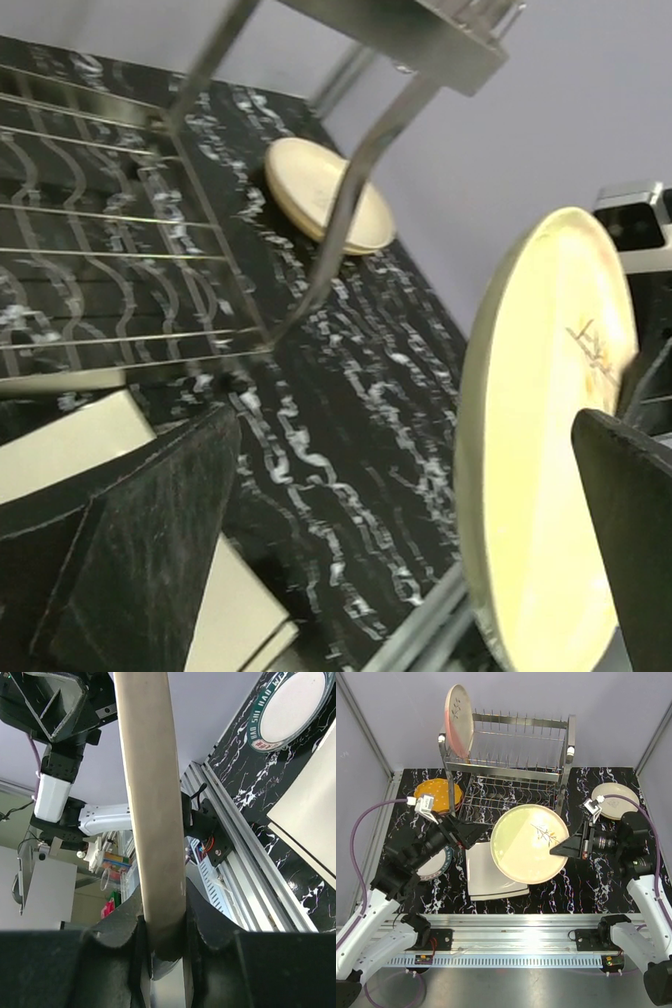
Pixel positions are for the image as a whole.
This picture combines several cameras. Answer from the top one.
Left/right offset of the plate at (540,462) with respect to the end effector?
52 mm right
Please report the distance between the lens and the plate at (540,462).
233 mm
